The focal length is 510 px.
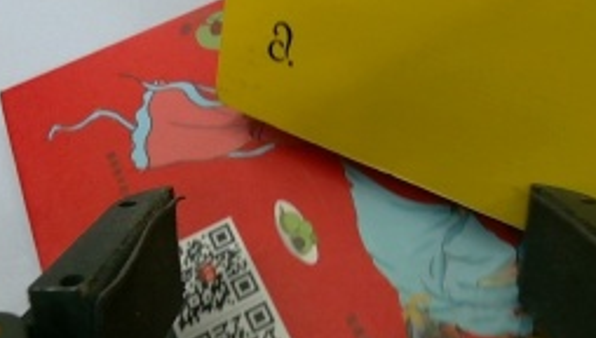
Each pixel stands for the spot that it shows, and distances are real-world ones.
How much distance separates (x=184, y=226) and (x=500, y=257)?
7.1cm

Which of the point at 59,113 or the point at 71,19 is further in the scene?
the point at 71,19

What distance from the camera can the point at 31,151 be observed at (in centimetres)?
13.6

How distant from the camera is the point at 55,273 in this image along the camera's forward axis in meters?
0.07

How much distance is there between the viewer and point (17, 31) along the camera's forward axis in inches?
7.10

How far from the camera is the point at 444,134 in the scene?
0.339 feet

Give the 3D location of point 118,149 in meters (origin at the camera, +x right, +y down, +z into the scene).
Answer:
(-0.046, -0.005, 0.132)

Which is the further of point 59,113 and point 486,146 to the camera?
point 59,113

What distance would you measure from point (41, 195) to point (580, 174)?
0.12 meters

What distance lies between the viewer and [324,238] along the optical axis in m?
0.11

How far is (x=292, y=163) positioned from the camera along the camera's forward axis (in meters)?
0.12

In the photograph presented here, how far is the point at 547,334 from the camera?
91 mm

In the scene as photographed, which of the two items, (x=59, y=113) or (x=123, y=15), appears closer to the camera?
(x=59, y=113)

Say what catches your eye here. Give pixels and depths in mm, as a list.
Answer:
- yellow back cover [519, 50]: 90 mm

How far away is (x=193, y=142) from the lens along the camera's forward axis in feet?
0.43

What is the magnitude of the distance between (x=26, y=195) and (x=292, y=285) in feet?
0.24

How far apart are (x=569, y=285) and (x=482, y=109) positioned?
0.120 feet

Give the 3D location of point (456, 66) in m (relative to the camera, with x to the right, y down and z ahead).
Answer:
(0.030, -0.019, 0.096)
